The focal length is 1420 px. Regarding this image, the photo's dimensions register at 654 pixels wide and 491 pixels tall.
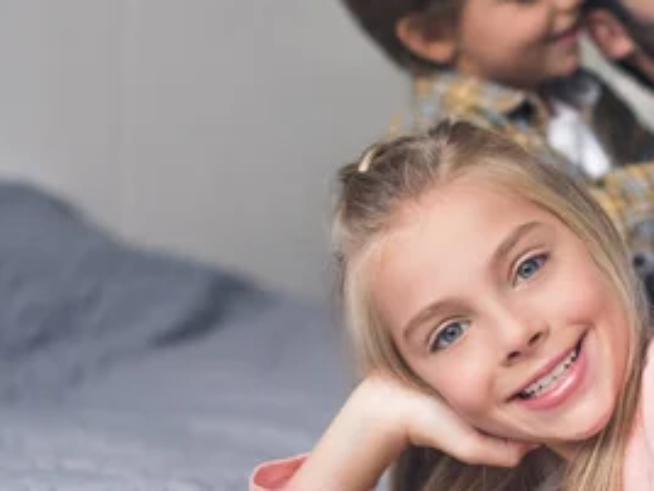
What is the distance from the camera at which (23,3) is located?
7.04 feet

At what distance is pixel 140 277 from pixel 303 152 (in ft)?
2.14

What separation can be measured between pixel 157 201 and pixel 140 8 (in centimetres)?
31

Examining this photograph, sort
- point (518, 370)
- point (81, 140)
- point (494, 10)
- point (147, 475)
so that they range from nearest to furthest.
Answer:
point (518, 370)
point (147, 475)
point (494, 10)
point (81, 140)

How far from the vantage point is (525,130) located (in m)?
1.44

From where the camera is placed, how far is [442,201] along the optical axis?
0.88 metres

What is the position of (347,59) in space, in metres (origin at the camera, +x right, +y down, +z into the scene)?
(0.04, -0.33, 2.50)

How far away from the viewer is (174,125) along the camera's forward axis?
2321mm

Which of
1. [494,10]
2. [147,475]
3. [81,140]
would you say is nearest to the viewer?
[147,475]

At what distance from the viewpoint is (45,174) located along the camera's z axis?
221 centimetres

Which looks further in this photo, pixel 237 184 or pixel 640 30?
pixel 237 184

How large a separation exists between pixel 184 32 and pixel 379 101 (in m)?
0.42

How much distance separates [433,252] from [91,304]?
100 centimetres

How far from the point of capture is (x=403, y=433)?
94 cm

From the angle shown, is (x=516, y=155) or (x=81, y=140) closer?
(x=516, y=155)

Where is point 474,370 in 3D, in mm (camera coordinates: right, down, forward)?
(88, 74, 845)

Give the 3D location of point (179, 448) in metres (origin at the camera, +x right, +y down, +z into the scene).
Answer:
(-0.14, 0.19, 1.35)

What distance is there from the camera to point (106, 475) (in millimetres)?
1244

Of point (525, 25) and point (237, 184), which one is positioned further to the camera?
point (237, 184)

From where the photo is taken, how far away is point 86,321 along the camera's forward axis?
1780 millimetres

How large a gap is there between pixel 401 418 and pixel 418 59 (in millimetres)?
720

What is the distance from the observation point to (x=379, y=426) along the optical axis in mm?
947

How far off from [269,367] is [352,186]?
800mm
